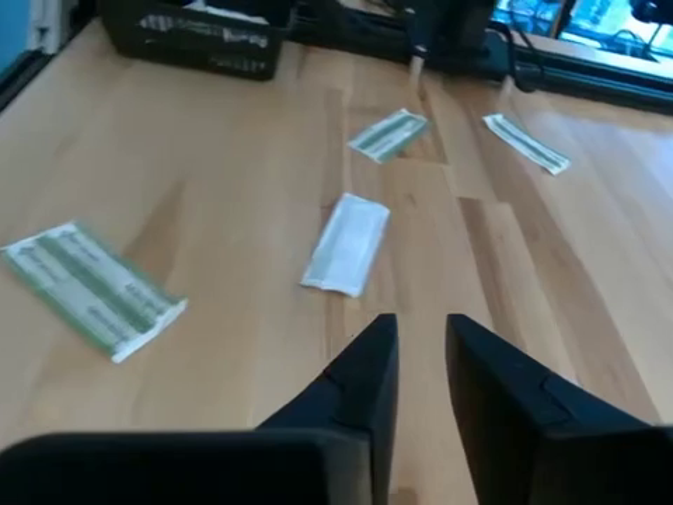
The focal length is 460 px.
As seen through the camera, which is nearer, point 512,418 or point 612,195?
point 512,418

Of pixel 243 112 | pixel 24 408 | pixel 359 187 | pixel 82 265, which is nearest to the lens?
pixel 24 408

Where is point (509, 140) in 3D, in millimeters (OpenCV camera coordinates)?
(162, -105, 412)

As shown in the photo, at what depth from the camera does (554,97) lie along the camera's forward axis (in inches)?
19.55

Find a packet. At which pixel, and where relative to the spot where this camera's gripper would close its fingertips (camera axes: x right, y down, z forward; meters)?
[347,241], offset (-0.015, -0.025, 0.182)

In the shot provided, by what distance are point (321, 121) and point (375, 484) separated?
1.141 ft

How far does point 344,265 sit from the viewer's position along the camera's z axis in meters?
0.275

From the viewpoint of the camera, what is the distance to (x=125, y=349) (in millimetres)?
219

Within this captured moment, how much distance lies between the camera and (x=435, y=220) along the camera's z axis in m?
0.318

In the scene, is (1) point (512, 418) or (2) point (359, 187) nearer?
(1) point (512, 418)

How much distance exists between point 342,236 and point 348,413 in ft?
0.762

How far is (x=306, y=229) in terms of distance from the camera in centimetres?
29.2

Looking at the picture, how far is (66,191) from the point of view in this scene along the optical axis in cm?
28.4

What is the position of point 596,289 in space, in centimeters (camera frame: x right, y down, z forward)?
(17.8, 2.5, 29.4)

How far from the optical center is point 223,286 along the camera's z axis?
0.829 ft

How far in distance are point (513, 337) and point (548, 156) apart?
225mm

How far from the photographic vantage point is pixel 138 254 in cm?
25.9

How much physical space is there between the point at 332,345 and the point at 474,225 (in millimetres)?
148
